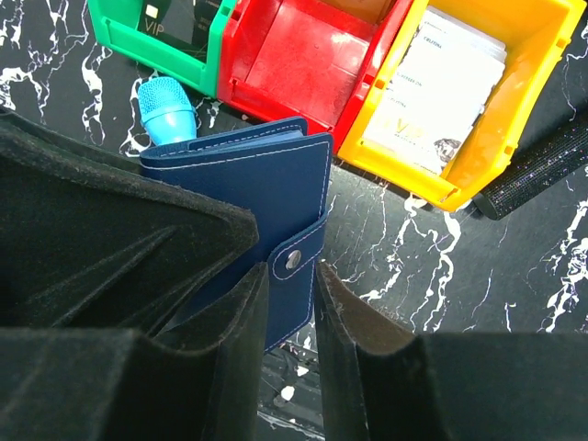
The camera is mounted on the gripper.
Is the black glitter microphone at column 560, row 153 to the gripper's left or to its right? The black glitter microphone at column 560, row 153? right.
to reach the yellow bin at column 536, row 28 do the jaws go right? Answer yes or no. yes
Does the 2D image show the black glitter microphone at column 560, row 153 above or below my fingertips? The black glitter microphone at column 560, row 153 appears above the fingertips in the 2D image.
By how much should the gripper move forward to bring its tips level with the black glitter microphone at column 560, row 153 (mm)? About 172 millimetres along the axis.
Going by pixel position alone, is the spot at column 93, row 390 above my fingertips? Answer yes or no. No.
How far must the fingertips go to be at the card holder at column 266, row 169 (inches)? That's about 1.7 inches.
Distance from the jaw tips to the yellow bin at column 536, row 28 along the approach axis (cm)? I'd say 23.9 centimetres.
